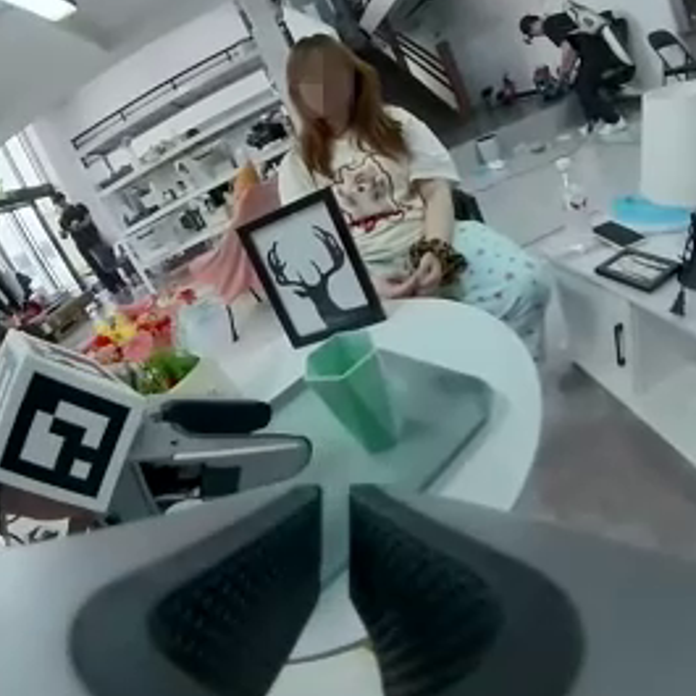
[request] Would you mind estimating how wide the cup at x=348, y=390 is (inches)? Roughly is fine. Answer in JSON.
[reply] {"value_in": 2}
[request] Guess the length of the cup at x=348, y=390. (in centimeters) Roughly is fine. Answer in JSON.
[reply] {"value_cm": 10}
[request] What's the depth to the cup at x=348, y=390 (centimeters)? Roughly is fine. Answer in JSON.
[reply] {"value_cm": 30}
